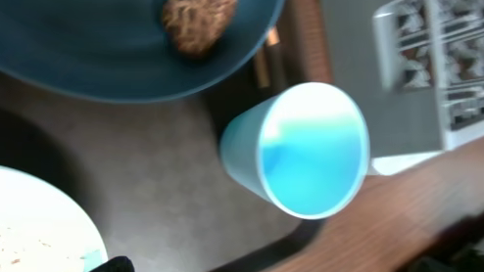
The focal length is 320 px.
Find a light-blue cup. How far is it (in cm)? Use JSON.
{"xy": [295, 156], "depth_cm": 24.3}
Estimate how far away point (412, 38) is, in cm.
22.5
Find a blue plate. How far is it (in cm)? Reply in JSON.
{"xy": [74, 38], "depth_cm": 18.8}
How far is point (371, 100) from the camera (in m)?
0.258
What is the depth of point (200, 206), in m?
0.234
